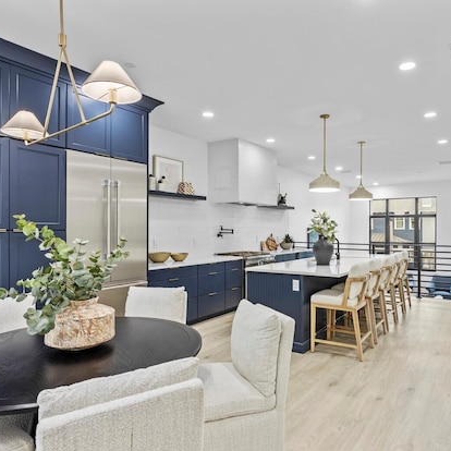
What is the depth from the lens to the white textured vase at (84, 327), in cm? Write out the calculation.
Edges: (44, 335), (115, 324)
Physical size across the view ~ 33.1 cm
Size in pixels = sqrt((115 - 44)**2 + (335 - 324)**2) = 72 px
Focal length ~ 370 px
Depth = focal length * physical size / size in pixels = 370 * 33.1 / 72 = 170.1 cm
